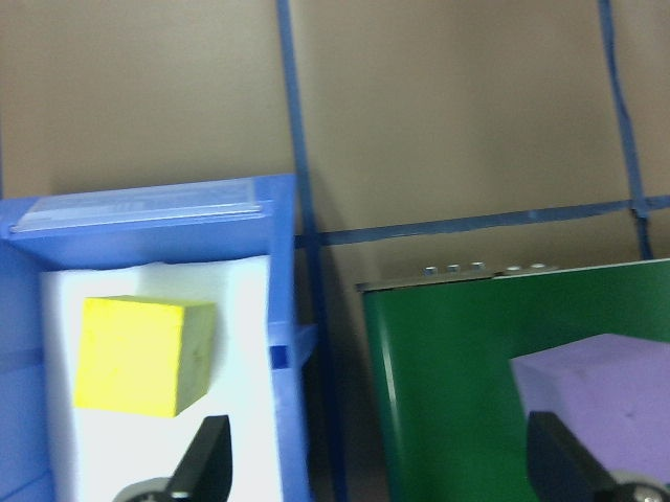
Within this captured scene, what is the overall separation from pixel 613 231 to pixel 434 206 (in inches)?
5.19

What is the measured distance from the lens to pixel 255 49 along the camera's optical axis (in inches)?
14.91

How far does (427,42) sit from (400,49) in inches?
0.85

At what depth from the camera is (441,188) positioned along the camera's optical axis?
363mm

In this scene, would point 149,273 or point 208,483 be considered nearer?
point 208,483

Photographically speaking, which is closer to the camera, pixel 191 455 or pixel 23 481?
pixel 191 455

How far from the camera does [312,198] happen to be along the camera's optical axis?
1.205 ft

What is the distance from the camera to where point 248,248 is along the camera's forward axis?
1.086ft

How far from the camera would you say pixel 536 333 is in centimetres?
28.3

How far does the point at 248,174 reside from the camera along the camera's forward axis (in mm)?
371

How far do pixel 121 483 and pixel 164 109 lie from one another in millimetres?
274

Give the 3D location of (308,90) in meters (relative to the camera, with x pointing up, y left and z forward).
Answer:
(0.125, 0.024, 0.374)

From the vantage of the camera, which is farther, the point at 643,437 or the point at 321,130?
the point at 321,130

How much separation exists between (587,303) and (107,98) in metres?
0.375

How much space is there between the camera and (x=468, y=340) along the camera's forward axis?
284mm

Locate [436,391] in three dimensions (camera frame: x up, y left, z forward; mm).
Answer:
(-82, -56, 283)

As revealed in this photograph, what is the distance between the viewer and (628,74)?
0.363m
